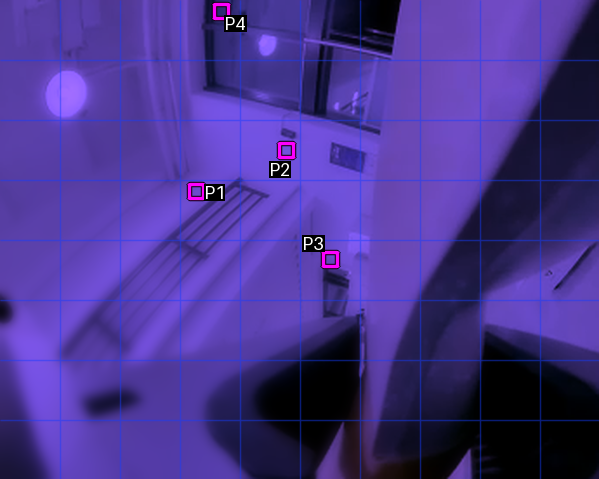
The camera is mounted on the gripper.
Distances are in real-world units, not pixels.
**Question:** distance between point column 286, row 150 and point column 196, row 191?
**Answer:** It comes to 1.6 m.

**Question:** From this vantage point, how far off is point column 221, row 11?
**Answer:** Around 3.1 m.

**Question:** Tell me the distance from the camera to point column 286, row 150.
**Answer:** Around 3.5 m.

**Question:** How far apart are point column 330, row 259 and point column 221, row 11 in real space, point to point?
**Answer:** The distance is about 4.1 m.

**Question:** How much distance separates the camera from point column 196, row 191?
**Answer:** Around 4.1 m.

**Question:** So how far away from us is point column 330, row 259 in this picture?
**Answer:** Approximately 4.4 m.

